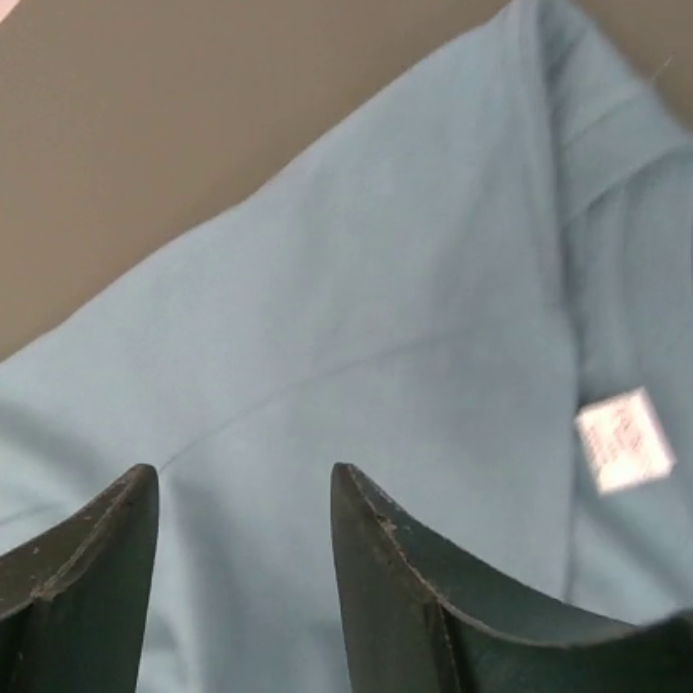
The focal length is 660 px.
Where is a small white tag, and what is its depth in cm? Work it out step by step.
Position in the image: (624, 442)
Opposite edges: (610, 398), (639, 482)
Span in pixels = sqrt((639 - 610)**2 + (482 - 398)**2) = 89 px
True span ~ 2.7 cm
Depth = focal length * true span / span in pixels = 660 * 2.7 / 89 = 20.0 cm
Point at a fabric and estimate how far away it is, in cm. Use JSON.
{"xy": [464, 272], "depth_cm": 22.9}
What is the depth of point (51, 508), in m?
0.354
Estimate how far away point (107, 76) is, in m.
0.327
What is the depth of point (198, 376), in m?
0.297
